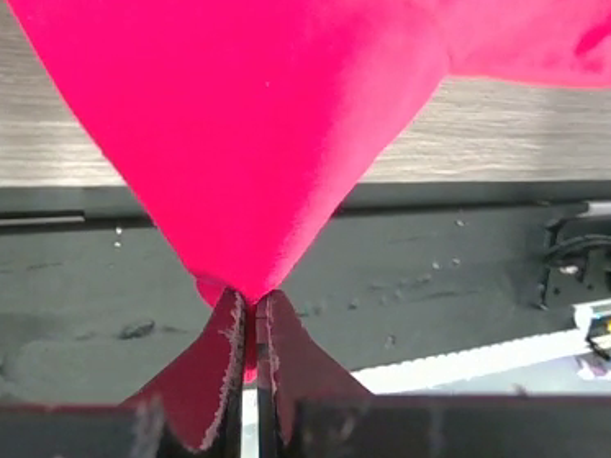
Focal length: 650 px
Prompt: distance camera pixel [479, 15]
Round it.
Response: I'd say 37 cm.

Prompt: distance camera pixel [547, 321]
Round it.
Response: I'd say 51 cm.

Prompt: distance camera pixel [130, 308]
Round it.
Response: I'd say 33 cm.

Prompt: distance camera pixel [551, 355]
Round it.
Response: I'd say 52 cm.

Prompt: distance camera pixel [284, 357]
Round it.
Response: I'd say 10 cm.

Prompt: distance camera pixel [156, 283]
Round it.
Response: I'd say 33 cm.

